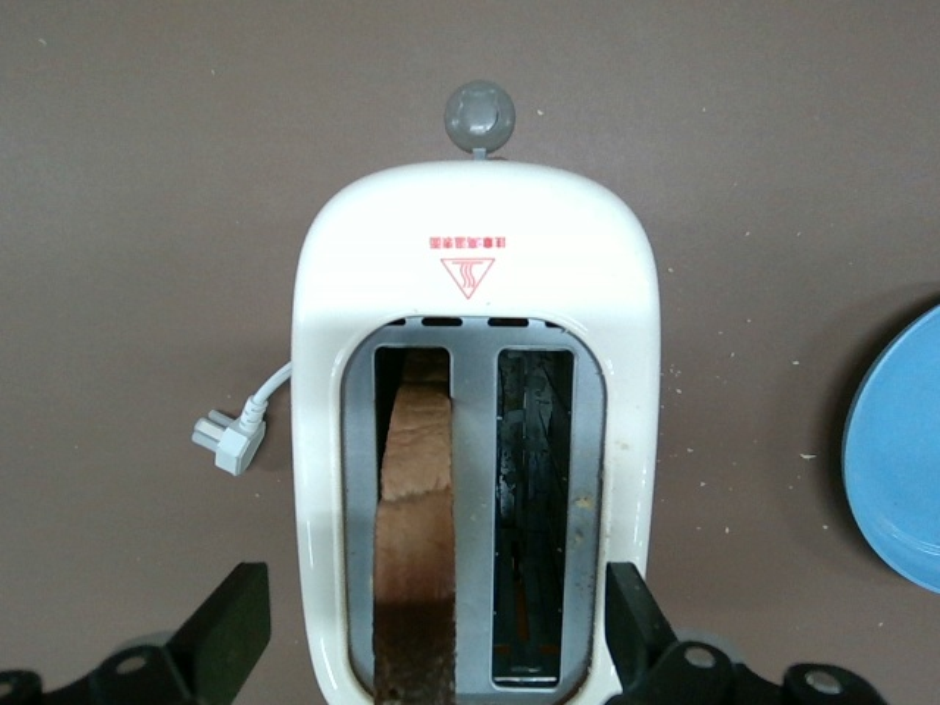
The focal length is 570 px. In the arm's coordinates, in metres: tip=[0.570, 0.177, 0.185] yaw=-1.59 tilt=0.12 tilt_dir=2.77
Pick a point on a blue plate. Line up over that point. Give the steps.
Blue plate: at (892, 432)
Spot straight below the gripper: (438, 573)
Offset right in the picture ≈ 0.256 m
Offset up in the picture ≈ -0.023 m (measured in the arm's xy plane; from this camera angle, the point appears above the landing spot)
Picture right, in the arm's axes = (cos(yaw), sin(yaw)) = (cos(-1.59), sin(-1.59)) = (-0.019, -1.000)
Picture up, in the arm's axes = (-sin(yaw), cos(yaw)) = (1.000, -0.019)
Move = offset right × picture right + offset up × picture up = 0.256 × (-0.019, -1.000) + (-0.023) × (1.000, -0.019) = (-0.028, -0.256) m
New position = tip + move = (0.570, 0.177) + (-0.028, -0.256) = (0.542, -0.079) m
Distance to move = √((-0.028)² + (-0.256)²) = 0.258 m
Lined up before moving (within 0.02 m)? 0.258 ≥ 0.02, so no
